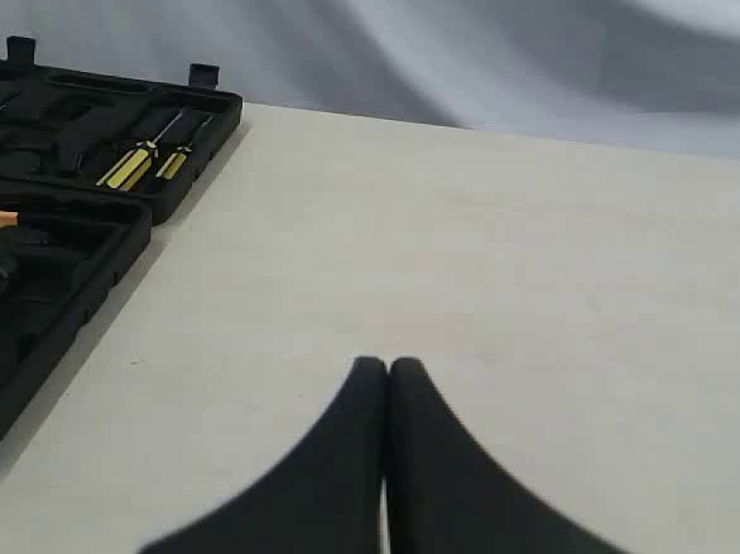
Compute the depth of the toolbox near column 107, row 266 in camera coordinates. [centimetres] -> 38.2 cm
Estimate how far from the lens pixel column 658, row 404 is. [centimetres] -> 36.3 cm
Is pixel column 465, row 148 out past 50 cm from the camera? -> yes
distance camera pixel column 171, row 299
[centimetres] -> 40.0 cm
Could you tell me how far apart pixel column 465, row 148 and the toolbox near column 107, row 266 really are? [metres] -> 0.382 m
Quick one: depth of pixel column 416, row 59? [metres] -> 0.932 m
